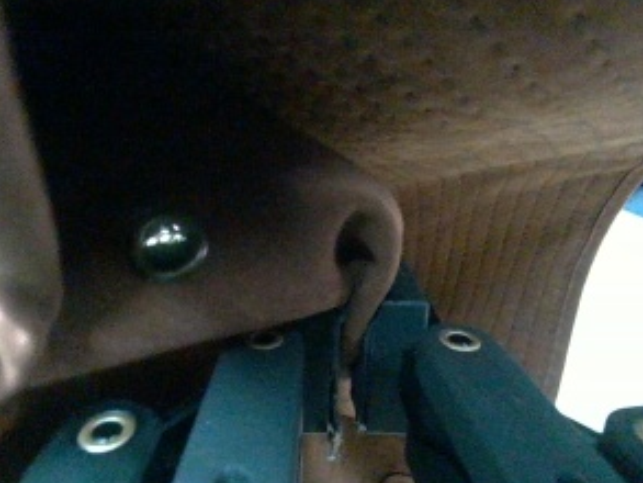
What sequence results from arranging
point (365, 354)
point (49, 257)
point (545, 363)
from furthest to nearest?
point (545, 363) > point (365, 354) > point (49, 257)

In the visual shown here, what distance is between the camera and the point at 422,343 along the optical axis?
0.077 meters

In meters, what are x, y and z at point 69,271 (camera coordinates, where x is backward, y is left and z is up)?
(-0.065, 0.036, -0.004)

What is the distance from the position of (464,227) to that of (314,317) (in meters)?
0.069

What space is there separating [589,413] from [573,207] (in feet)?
0.972

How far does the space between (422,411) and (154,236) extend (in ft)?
0.154

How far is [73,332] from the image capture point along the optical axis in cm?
6.3

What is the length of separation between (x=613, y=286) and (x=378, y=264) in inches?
18.92

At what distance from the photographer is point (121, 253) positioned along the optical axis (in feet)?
0.220

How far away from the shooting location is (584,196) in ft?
0.407

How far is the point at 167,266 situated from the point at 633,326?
0.471 metres

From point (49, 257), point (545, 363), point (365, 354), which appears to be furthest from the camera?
point (545, 363)

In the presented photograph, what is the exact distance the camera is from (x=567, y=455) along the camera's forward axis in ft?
0.181

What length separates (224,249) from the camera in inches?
2.80

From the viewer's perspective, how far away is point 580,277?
0.464 feet

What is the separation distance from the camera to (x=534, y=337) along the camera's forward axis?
156mm

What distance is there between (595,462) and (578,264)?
9.5cm

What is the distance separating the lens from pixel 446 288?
0.151 meters

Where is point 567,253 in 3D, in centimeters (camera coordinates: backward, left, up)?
(-13.7, -6.8, -0.3)

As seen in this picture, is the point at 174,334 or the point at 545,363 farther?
the point at 545,363

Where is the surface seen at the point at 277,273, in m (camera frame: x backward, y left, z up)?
(-0.073, 0.007, -0.005)

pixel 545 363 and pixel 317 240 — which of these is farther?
pixel 545 363
